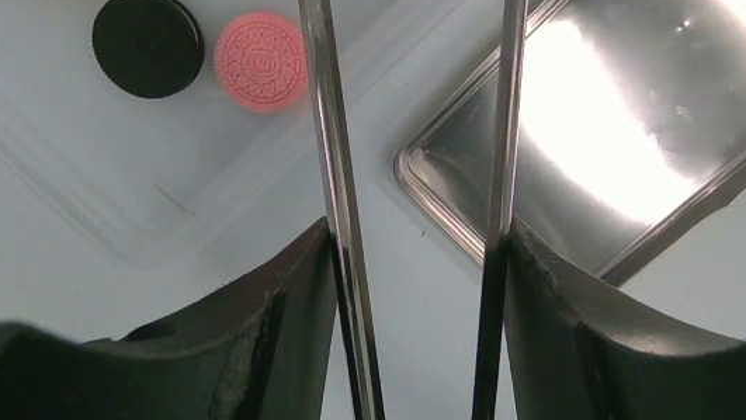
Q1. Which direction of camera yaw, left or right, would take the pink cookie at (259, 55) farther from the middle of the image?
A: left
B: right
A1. B

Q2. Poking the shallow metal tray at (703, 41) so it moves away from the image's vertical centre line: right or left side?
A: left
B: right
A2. A

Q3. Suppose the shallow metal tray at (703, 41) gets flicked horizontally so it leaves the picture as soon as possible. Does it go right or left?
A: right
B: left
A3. A

